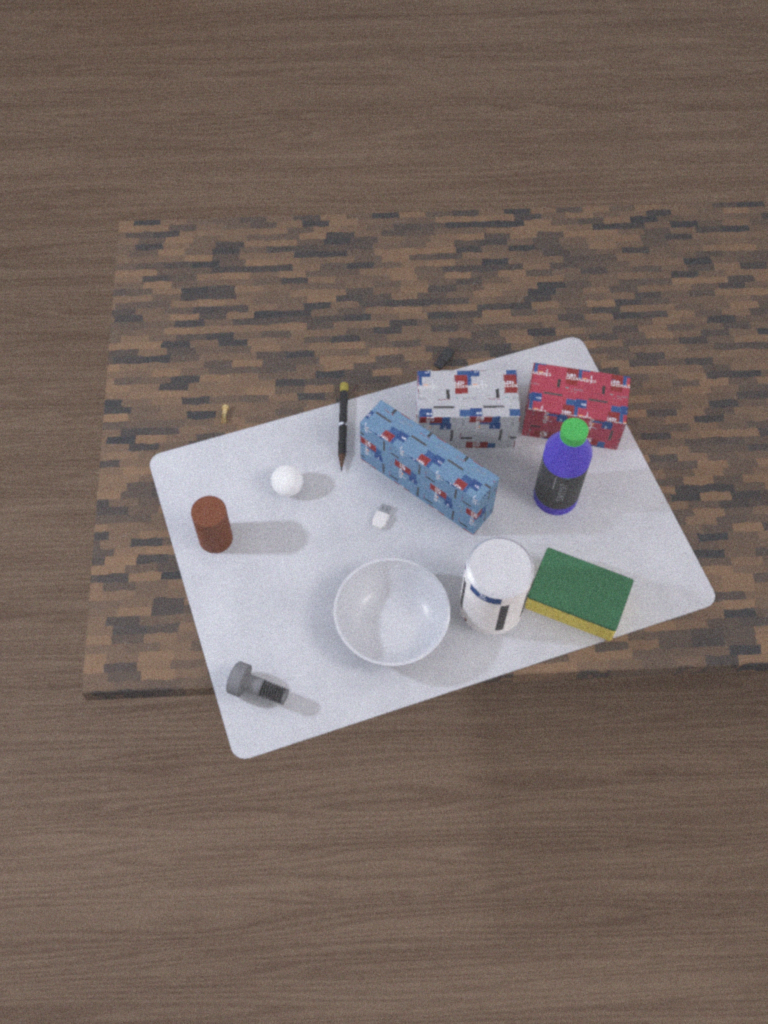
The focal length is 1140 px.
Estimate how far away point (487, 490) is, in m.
1.306
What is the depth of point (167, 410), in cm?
145.7
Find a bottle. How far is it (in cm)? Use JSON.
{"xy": [563, 468], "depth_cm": 129.4}
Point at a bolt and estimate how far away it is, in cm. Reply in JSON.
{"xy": [253, 684], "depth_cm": 125.4}
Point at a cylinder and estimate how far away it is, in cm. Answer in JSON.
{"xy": [212, 524], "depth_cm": 130.0}
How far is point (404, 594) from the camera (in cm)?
133.2
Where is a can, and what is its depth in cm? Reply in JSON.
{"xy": [495, 585], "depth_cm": 122.3}
